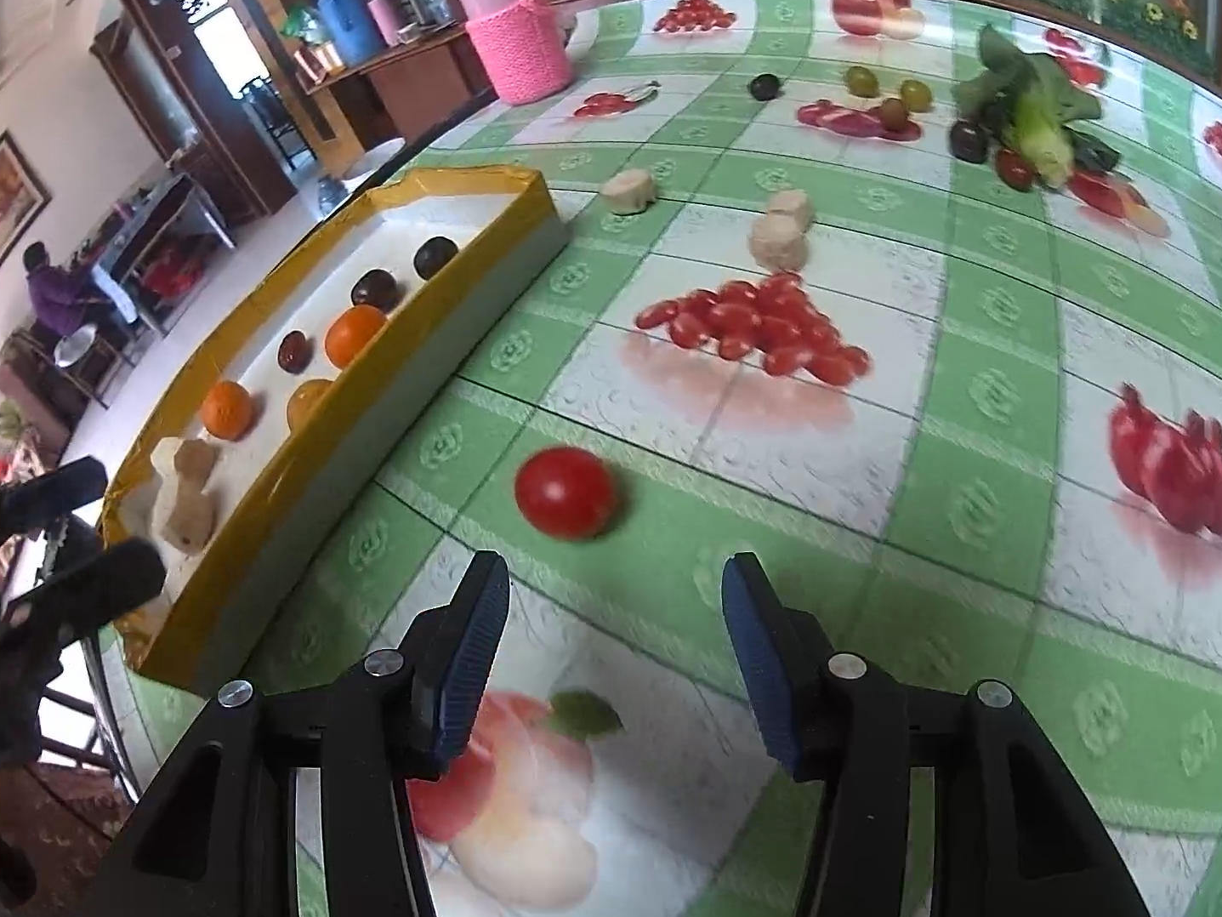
the red fruit at (x=563, y=488) how wide
A rough figure will do. Tell me briefly.
Something like 31 millimeters.
